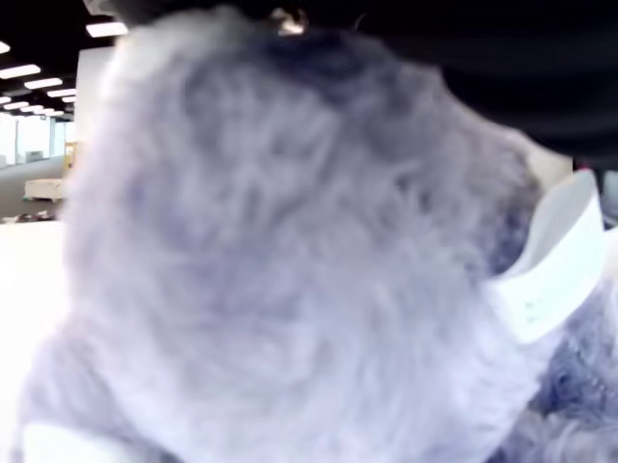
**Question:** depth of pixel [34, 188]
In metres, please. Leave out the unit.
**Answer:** 4.286

